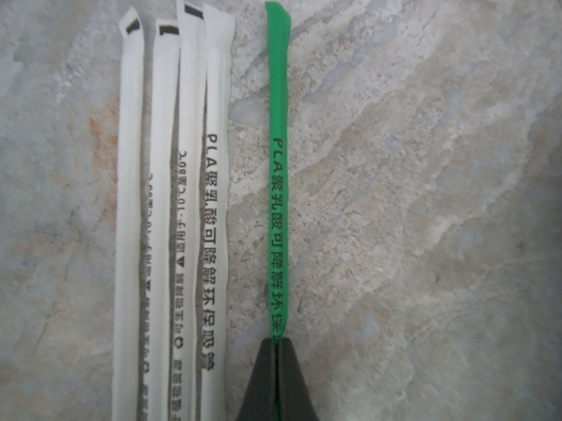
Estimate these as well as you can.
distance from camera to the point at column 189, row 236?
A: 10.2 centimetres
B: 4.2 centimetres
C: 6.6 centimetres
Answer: A
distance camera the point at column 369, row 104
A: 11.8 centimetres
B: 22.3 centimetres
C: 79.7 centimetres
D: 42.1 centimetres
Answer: A
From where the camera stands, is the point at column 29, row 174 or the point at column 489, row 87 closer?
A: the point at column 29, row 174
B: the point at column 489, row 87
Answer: A
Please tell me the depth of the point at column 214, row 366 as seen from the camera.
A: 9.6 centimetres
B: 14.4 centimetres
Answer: A
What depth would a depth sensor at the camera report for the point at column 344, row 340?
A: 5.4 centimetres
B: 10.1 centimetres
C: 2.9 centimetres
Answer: B
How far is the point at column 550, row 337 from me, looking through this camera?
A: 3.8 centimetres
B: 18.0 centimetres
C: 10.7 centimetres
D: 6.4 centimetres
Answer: C
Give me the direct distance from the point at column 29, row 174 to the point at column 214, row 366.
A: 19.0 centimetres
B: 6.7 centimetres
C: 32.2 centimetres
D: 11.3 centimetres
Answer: D
